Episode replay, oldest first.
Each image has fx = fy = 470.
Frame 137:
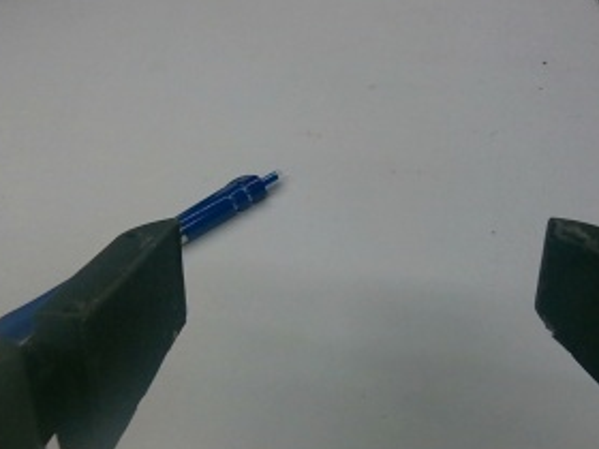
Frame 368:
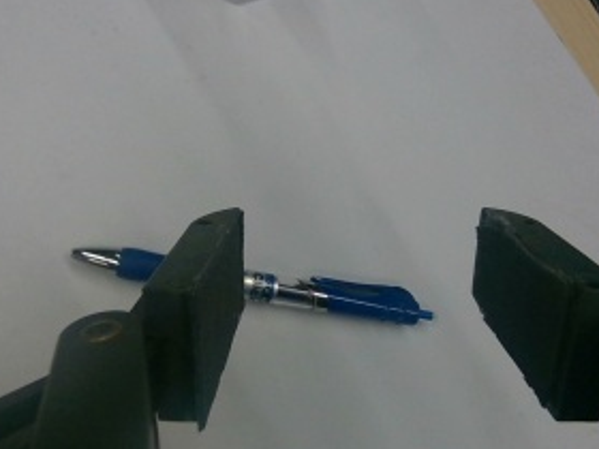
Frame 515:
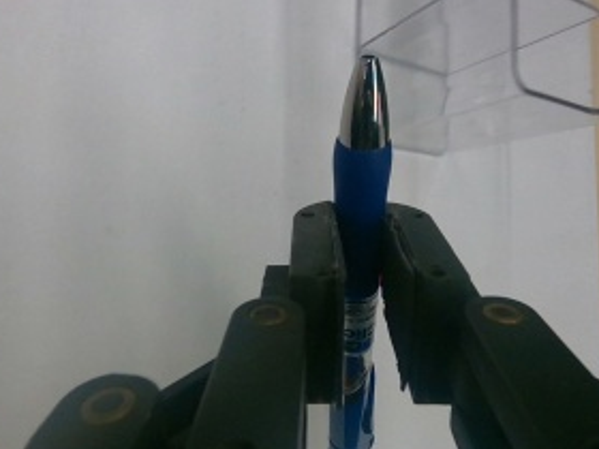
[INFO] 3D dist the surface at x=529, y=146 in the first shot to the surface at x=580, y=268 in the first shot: 163 mm.
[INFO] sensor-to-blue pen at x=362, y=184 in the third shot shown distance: 85 mm.
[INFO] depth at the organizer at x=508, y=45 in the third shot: 135 mm.
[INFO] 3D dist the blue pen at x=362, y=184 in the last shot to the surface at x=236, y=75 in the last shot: 118 mm.
